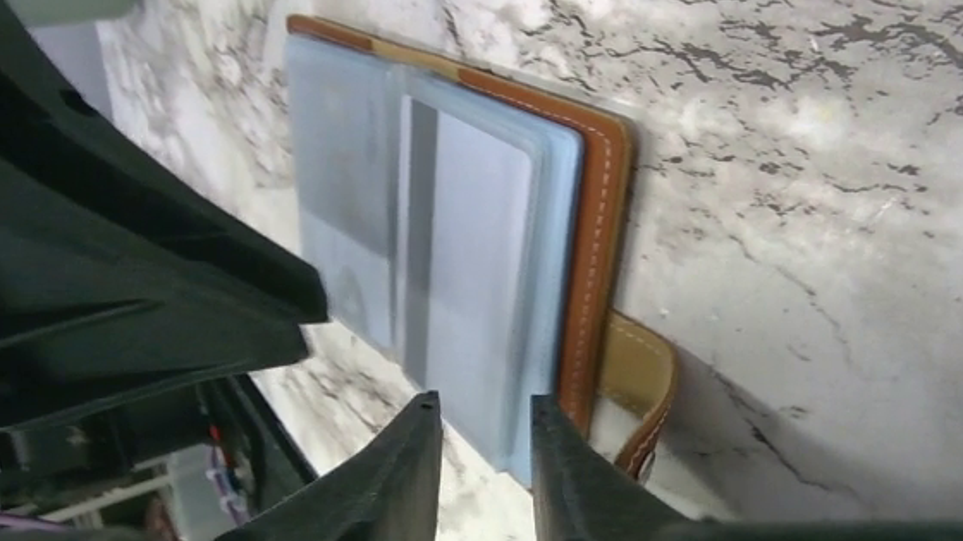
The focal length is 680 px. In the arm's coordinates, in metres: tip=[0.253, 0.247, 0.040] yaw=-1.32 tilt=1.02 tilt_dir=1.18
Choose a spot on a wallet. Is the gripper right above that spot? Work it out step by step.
Wallet: at (618, 359)
Going straight down, the gripper lands at: (549, 387)
Gap right in the picture ≈ 0.016 m
Gap up in the picture ≈ 0.009 m
Picture right, in the arm's axes = (cos(yaw), sin(yaw)) = (cos(-1.32), sin(-1.32)) = (0.248, -0.969)
Picture up, in the arm's axes = (-sin(yaw), cos(yaw)) = (0.969, 0.248)
Move = gap right × picture right + gap up × picture up = 0.016 × (0.248, -0.969) + 0.009 × (0.969, 0.248) = (0.013, -0.013) m
Goal = tip + move = (0.253, 0.247) + (0.013, -0.013) = (0.266, 0.234) m
Length of the move = √(0.013² + (-0.013)²) = 0.018 m
Lined up (within 0.02 m)? 0.018 < 0.02, so yes
